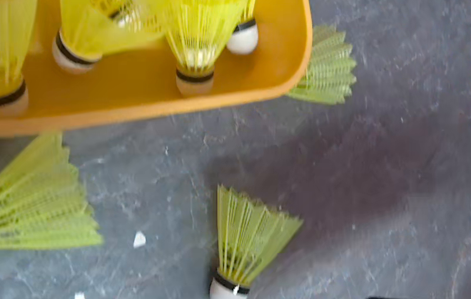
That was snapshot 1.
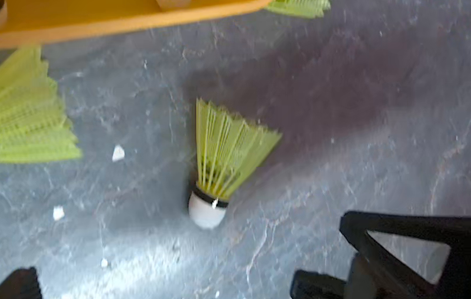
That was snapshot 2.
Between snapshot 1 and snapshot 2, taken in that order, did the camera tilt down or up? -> down
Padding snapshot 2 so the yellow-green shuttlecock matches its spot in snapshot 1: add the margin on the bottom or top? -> top
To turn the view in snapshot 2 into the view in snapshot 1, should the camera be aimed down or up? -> up
